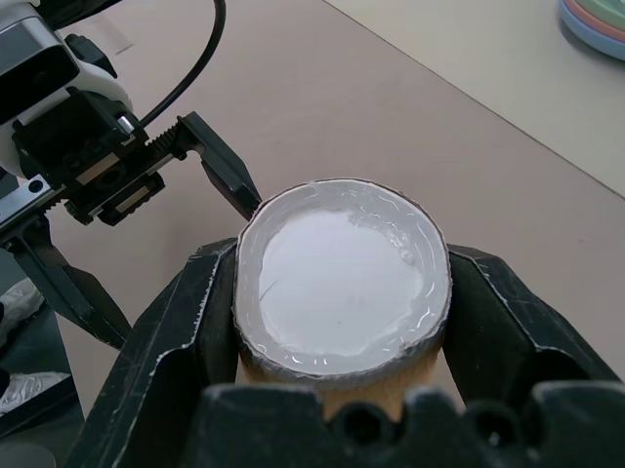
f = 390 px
distance from camera to the point at (378, 273), in centimetres? No need to be exact. Just the number.
9
what depth is the point at (377, 117) at
(Unit: centimetres) No need to be exact. Just the number.
36
how far the point at (384, 348) from the point at (104, 196)
(Unit: centimetres) No need to be exact. Just the number.
16
